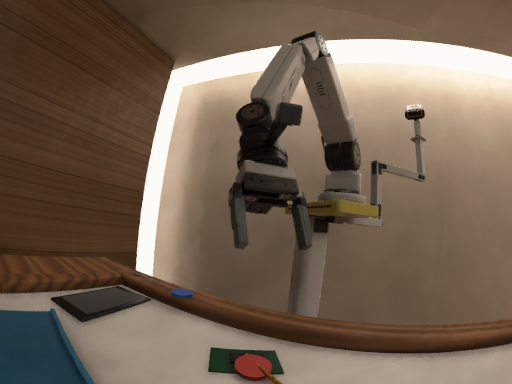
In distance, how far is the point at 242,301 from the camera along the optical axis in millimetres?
1629

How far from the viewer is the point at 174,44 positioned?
158.9cm

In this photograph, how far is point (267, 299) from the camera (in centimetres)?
156.5

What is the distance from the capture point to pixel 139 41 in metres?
1.420

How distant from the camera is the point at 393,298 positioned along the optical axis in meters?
1.256

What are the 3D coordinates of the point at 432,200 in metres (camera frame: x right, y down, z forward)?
(1.141, 0.055, 1.265)

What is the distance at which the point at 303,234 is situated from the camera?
272 millimetres

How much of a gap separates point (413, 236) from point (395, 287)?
1.126 feet

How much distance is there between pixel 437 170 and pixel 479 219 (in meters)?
0.464

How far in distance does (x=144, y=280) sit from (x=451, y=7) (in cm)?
194.3

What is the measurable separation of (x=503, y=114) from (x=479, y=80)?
335 mm

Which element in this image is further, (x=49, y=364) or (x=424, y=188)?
(x=424, y=188)

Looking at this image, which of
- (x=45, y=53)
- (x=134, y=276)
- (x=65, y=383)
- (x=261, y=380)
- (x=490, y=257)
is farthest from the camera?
(x=490, y=257)

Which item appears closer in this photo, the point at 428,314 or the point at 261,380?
the point at 261,380

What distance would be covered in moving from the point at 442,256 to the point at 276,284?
1.142 meters

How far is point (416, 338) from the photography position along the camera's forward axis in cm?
25.7

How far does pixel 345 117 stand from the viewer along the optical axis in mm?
579

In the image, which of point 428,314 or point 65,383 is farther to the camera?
point 428,314

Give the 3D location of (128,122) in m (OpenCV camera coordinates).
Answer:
(-0.889, -0.484, 1.468)

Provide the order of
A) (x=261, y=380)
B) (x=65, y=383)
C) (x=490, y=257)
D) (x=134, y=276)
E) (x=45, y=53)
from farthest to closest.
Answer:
(x=490, y=257), (x=45, y=53), (x=134, y=276), (x=261, y=380), (x=65, y=383)

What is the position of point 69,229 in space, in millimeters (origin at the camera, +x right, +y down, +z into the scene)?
(-1078, 217, 1088)

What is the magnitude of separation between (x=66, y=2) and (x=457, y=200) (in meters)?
2.765

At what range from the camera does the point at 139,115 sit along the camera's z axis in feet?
5.100
